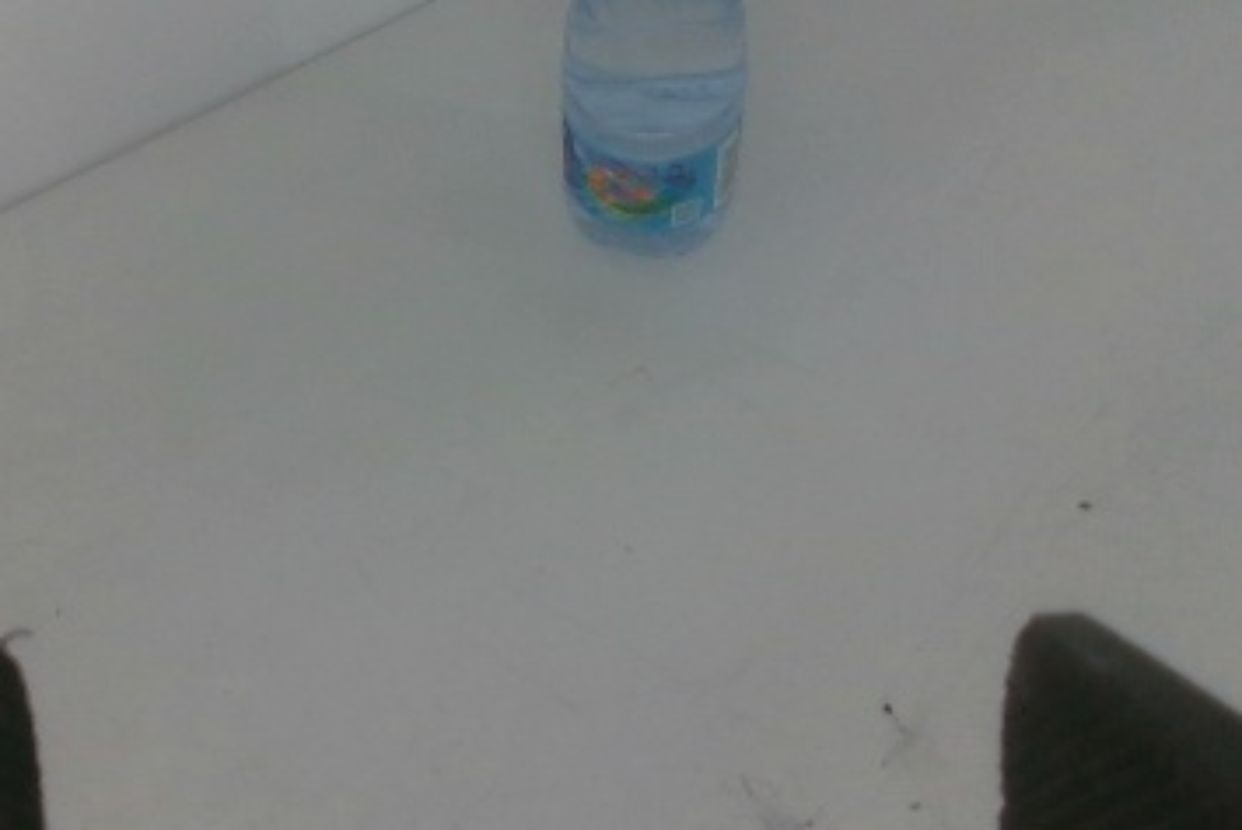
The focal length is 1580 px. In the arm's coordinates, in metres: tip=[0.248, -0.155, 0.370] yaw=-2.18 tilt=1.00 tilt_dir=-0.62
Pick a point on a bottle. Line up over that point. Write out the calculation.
Bottle: at (652, 47)
Spot straight below the gripper: below the picture
Offset right in the picture ≈ 0.058 m
Offset up in the picture ≈ 0.331 m
Picture right, in the arm's axes = (cos(yaw), sin(yaw)) = (cos(-2.18), sin(-2.18)) = (-0.572, -0.820)
Picture up, in the arm's axes = (-sin(yaw), cos(yaw)) = (0.820, -0.572)
Move = offset right * picture right + offset up * picture up = 0.058 * (-0.572, -0.820) + 0.331 * (0.820, -0.572) = (0.238, -0.237) m
Target = tip + move = (0.248, -0.155) + (0.238, -0.237) = (0.486, -0.392) m
Length of the move = sqrt(0.238^2 + (-0.237)^2) = 0.336 m
Lined up to begin with (within 0.02 m)? 0.336 >= 0.02, so no
